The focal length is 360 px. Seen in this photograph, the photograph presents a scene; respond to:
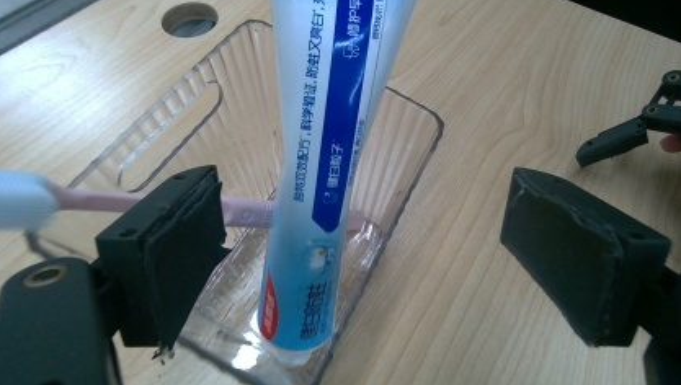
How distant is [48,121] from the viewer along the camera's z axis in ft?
0.84

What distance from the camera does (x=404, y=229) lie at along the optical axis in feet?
0.74

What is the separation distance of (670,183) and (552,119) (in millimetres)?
90

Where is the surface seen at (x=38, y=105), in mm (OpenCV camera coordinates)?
(-225, -65, 262)

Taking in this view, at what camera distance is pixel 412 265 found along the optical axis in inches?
8.49

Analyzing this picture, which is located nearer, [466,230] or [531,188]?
[531,188]

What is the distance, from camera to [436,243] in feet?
0.73

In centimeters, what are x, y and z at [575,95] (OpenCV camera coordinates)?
(19.5, -8.0, 29.0)

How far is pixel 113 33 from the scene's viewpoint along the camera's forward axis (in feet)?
0.99

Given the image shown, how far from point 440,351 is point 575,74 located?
0.868 ft

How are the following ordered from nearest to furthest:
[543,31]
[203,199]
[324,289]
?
[203,199], [324,289], [543,31]

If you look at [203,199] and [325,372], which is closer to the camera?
[203,199]

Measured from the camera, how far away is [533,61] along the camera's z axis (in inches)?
12.12

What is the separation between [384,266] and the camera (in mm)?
215

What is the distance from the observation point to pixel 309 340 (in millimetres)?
145

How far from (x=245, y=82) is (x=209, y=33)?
188 millimetres

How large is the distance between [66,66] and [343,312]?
0.29m

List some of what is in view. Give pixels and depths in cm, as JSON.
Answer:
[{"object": "tray", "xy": [198, 93], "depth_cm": 14.1}, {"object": "tube", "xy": [325, 183], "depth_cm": 11.7}, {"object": "pink toothbrush", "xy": [85, 198], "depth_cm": 10.3}]
